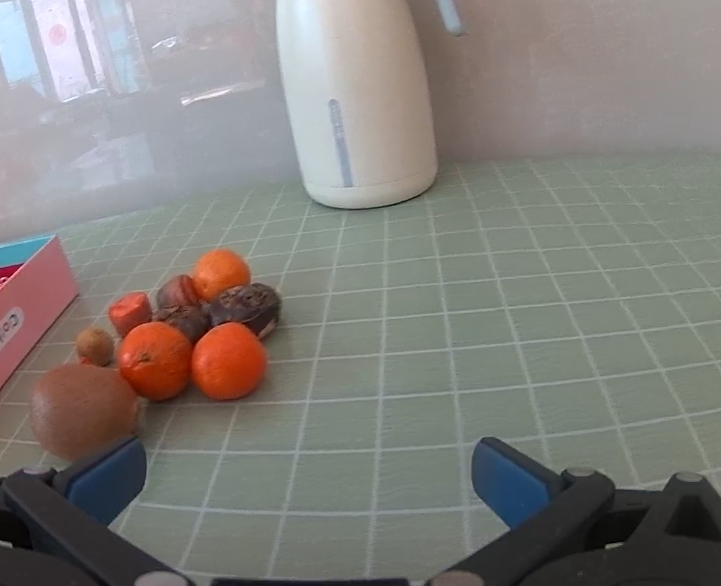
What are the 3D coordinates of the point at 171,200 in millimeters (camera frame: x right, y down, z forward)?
(-236, -120, 598)

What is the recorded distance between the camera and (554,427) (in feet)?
0.691

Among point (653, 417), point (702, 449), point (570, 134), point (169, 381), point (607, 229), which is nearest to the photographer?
point (702, 449)

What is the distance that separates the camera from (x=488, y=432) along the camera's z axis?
0.215 m

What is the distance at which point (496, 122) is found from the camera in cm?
51.7

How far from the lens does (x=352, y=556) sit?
6.72 inches

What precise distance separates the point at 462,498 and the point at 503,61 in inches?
17.91

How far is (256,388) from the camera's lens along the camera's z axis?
264 mm

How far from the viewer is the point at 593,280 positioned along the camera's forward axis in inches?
12.01

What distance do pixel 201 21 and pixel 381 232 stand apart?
327mm

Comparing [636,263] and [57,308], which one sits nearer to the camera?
[636,263]

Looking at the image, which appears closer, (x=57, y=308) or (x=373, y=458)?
(x=373, y=458)

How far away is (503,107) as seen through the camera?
508 mm

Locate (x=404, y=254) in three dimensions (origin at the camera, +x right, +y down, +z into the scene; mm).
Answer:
(32, -28, 367)

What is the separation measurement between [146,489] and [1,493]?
15.5cm

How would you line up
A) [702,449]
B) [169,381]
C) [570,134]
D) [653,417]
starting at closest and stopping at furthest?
[702,449], [653,417], [169,381], [570,134]

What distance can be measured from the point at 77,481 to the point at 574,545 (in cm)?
9.5

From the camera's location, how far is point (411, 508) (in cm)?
18.7

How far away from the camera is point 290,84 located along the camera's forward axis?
16.34 inches

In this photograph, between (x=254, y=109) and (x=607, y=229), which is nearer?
(x=607, y=229)

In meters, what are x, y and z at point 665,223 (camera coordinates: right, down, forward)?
(0.251, -0.060, 0.355)

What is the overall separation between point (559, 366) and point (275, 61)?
0.435m

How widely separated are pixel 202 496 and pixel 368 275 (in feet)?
0.638
